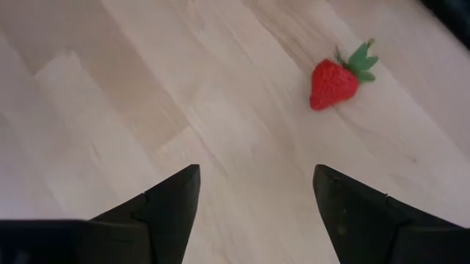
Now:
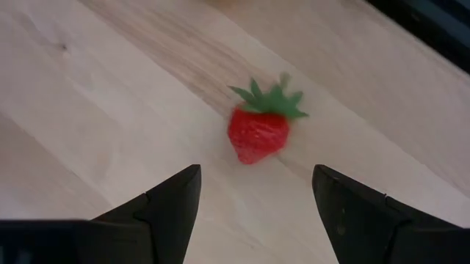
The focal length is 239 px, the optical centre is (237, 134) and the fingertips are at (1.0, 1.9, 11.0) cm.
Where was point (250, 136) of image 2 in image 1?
[328, 81]
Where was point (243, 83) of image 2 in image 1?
[324, 51]
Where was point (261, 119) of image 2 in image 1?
[342, 69]
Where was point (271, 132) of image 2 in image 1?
[346, 82]
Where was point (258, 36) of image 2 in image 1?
[347, 20]
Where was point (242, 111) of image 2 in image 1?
[328, 61]
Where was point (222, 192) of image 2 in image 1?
[288, 131]
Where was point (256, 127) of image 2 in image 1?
[336, 75]
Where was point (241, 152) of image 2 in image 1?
[319, 93]
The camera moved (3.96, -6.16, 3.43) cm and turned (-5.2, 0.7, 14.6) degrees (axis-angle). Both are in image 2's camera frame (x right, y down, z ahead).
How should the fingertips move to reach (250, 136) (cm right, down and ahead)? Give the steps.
In image 1: (328, 81)
Lens distortion: small
With the camera's turn undone = (328, 81) rotated by (5.2, -0.7, -14.6) degrees = (308, 37)
Shift in y = 37 − 136 = -99 px
Pixels from centre = 37 − 134 = -97 px
Depth = (focal length × move down − pixels from centre × move ahead) ÷ shift = (239 × (-6.16) − (-97) × 3.43) ÷ (-99) = (-1472.24 − (-332.71)) ÷ (-99) = -1139.53 ÷ (-99) = 11.5 cm
Right of the camera = (x − centre x) × depth ÷ focal length = (250 − 237) × 11.5 ÷ 239 = 0.6 cm
Down from the camera = (y − centre y) × depth ÷ focal length = (136 − 134) × 11.5 ÷ 239 = 0.1 cm
From the fingertips = (right, down, depth) − fingertips = (0.6, 0.1, 11.5) − (1.0, 1.9, 11.0) = (-0.4, -1.8, 0.5) cm
Between the fingers? maybe
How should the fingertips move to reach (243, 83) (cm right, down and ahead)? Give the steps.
In image 1: (324, 51)
Lens distortion: small
With the camera's turn undone = (324, 51) rotated by (5.2, -0.7, -14.6) degrees = (297, 6)
Shift in y = 6 − 83 = -77 px
Pixels from centre = 6 − 134 = -128 px
Depth = (focal length × move down − pixels from centre × move ahead) ÷ shift = (239 × (-6.16) − (-128) × 3.43) ÷ (-77) = (-1472.24 − (-439.04)) ÷ (-77) = -1033.2 ÷ (-77) = 13.4 cm
Right of the camera = (x − centre x) × depth ÷ focal length = (243 − 237) × 13.4 ÷ 239 = 0.3 cm
Down from the camera = (y − centre y) × depth ÷ focal length = (83 − 134) × 13.4 ÷ 239 = -2.9 cm
From the fingertips = (right, down, depth) − fingertips = (0.3, -2.9, 13.4) − (1.0, 1.9, 11.0) = (-0.7, -4.8, 2.4) cm
Between the fingers? no
